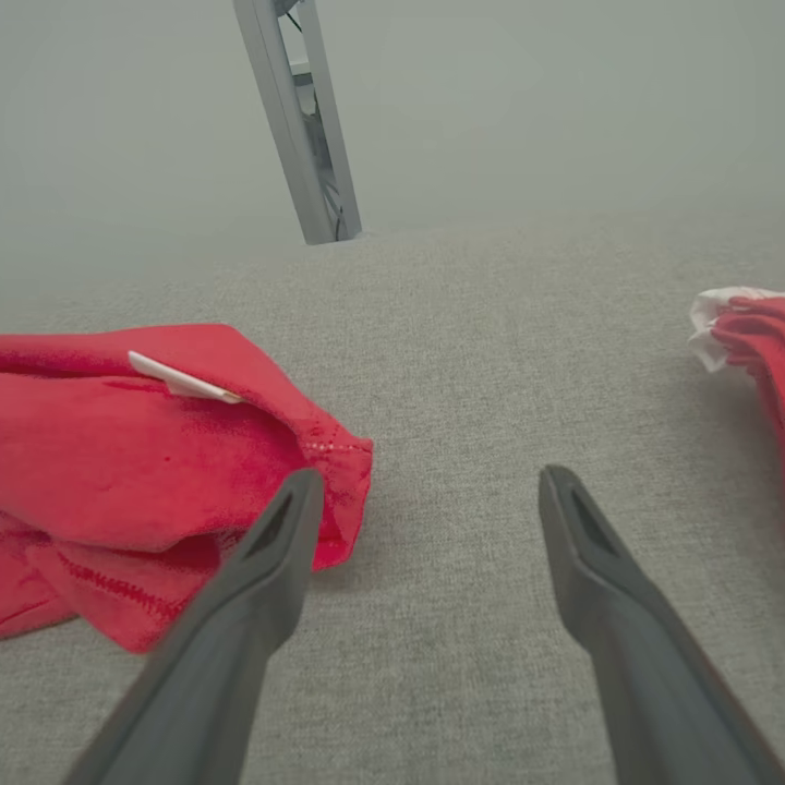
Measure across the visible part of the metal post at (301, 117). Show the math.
Real span ≈ 7.3 cm
Edges: (270, 125), (336, 110)
Span in the image = √((336 - 270)² + (125 - 110)²) = 68 px
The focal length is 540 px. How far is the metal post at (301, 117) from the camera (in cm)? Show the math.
Distance from the camera = focal length × real span / span in the image = 540 × 7.3 / 68 = 58.0 cm
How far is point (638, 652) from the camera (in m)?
0.070
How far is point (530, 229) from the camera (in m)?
0.338
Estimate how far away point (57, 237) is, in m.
0.638
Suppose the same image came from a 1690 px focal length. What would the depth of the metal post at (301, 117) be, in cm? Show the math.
Distance from the camera = focal length × real span / span in the image = 1690 × 7.3 / 68 = 181.4 cm
